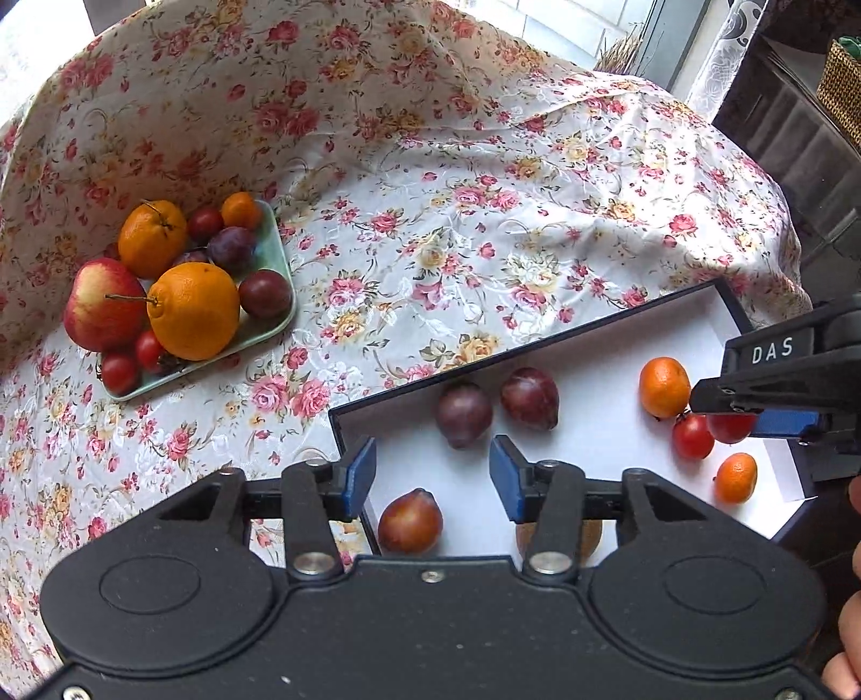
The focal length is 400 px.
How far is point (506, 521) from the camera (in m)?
0.230
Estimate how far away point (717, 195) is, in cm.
30.4
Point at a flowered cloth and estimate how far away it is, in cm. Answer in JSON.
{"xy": [430, 214], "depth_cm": 32.7}
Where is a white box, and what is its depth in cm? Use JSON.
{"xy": [592, 344], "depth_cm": 27.4}
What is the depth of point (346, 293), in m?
0.293
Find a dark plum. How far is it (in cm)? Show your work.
Position in the image: (464, 413)
Opposite edges: (446, 385), (479, 437)
Apparent span = √((479 - 446)² + (437 - 385)²) = 62 px
Actual span ≈ 3.7 cm
Depth = focal length · actual span / apparent span = 400 · 3.7 / 62 = 23.9 cm
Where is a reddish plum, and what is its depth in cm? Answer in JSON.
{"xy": [410, 522], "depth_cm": 20.1}
